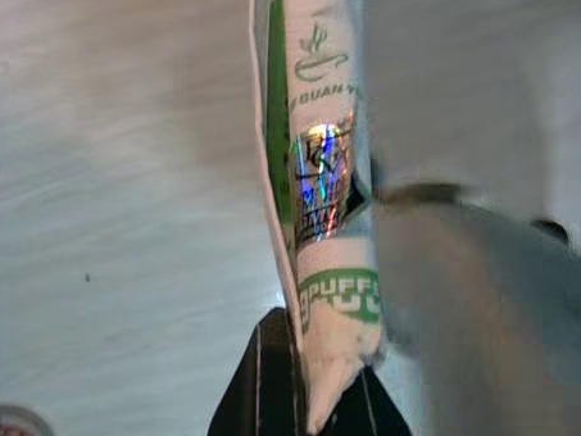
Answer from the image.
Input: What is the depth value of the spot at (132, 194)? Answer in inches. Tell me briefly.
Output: About 24.0 inches.
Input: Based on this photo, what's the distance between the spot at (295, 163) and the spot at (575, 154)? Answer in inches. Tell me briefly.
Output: Approximately 24.4 inches.
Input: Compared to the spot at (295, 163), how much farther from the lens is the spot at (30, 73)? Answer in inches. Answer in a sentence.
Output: Depth difference is 19.5 inches.
